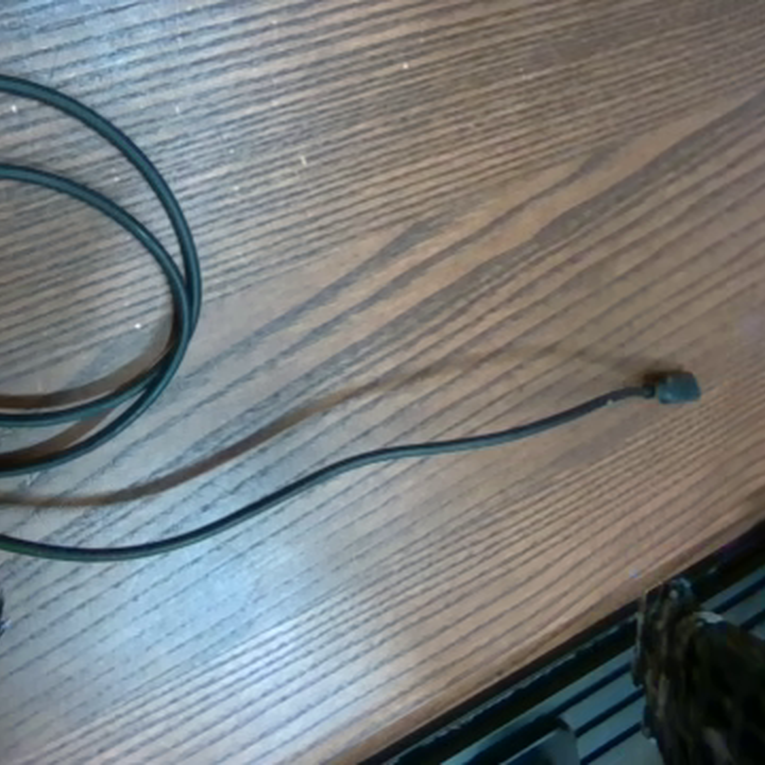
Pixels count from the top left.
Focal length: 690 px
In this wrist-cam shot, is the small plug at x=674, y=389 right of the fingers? yes
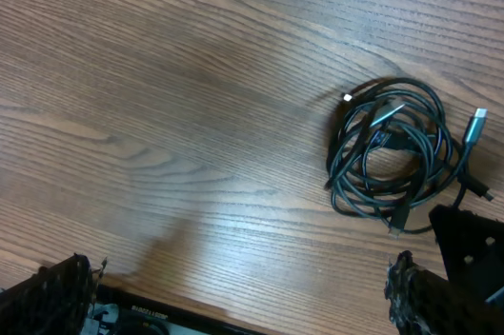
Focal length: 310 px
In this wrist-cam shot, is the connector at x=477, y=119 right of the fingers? yes
